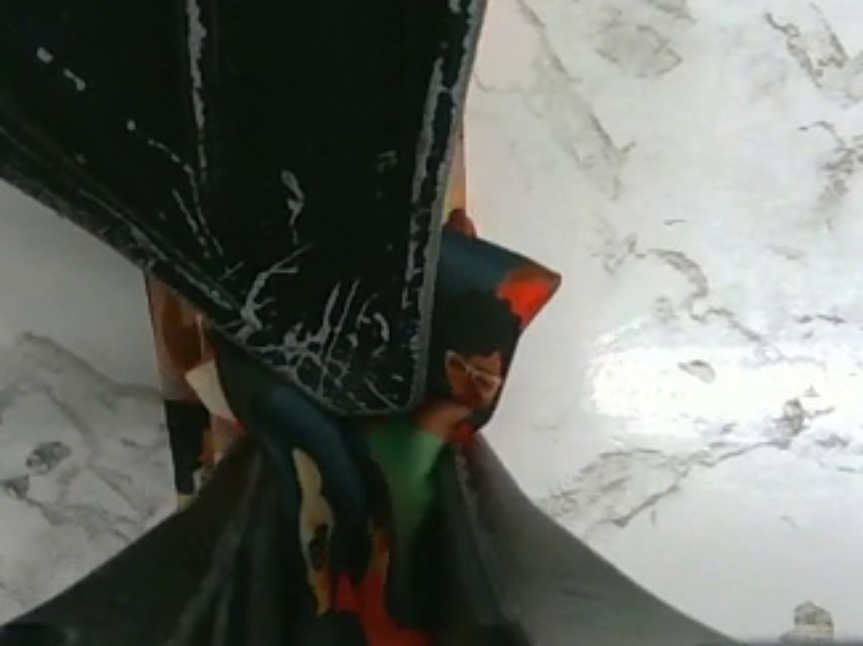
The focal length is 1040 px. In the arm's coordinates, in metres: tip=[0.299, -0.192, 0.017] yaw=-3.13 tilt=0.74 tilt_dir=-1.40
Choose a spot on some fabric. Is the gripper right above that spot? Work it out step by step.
Fabric: at (366, 557)
Where the gripper would land: (363, 438)
Gap right in the image: about 0.004 m
Gap up in the image: about -0.008 m
Image right, in the arm's axes = (cos(yaw), sin(yaw)) = (cos(-3.13), sin(-3.13)) = (-1.000, -0.012)
Image up, in the arm's axes = (-sin(yaw), cos(yaw)) = (0.012, -1.000)
Move = gap right * image right + gap up * image up = 0.004 * (-1.000, -0.012) + (-0.008) * (0.012, -1.000) = (-0.004, 0.008) m
Goal = tip + move = (0.299, -0.192) + (-0.004, 0.008) = (0.295, -0.184) m
Distance to move = sqrt((-0.004)^2 + 0.008^2) = 0.009 m
Lined up (within 0.02 m)? 0.009 < 0.02, so yes
